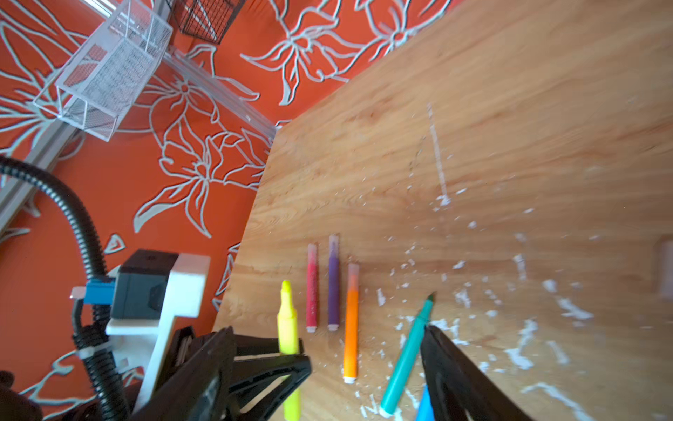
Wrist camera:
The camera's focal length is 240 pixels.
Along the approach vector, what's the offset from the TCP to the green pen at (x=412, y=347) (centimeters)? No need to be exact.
10 cm.
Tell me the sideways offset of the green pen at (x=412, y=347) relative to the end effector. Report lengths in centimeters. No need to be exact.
Right 9 cm.
